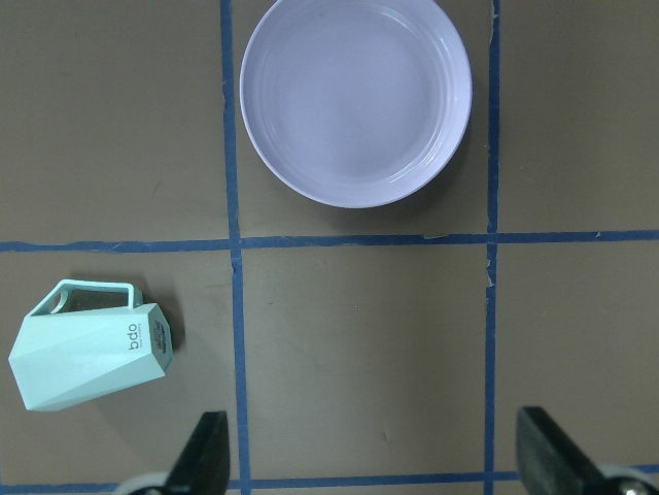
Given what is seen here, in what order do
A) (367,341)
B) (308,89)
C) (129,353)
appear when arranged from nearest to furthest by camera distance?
(129,353), (308,89), (367,341)

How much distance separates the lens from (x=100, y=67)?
0.429 m

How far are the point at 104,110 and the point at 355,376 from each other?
34.1 centimetres

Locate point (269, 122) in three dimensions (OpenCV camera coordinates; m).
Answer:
(-0.056, -0.113, 0.426)

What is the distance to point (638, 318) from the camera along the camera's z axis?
46.7 centimetres

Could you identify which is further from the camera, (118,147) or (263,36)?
(118,147)

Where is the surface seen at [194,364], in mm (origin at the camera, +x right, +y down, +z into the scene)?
(-133, 111, 460)

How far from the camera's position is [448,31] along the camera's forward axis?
16.32 inches

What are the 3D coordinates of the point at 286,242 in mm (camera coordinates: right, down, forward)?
(-43, -6, 450)

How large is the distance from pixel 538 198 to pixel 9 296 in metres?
0.506

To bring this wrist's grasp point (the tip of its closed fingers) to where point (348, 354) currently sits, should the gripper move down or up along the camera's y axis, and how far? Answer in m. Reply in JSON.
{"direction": "down", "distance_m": 0.044}

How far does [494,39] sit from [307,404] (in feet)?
1.265

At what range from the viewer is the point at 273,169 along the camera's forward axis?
415mm

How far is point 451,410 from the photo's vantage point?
0.471m

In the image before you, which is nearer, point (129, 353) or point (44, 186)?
point (129, 353)

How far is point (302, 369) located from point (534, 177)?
0.942 ft

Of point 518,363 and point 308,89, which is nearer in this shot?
point 308,89

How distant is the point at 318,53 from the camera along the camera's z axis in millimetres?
429

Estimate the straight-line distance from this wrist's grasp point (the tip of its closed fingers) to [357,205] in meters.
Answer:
0.279

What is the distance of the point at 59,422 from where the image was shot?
1.514ft

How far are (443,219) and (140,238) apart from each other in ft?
0.933

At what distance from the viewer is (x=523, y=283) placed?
18.12 inches

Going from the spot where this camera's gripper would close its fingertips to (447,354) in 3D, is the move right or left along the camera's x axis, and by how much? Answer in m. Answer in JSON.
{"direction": "right", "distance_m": 0.100}

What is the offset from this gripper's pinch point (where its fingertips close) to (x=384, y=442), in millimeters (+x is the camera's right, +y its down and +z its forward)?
(39, 134, 312)

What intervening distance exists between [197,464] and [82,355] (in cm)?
32.0

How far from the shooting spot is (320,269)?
453mm

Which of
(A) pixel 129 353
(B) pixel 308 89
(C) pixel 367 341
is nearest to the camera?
(A) pixel 129 353
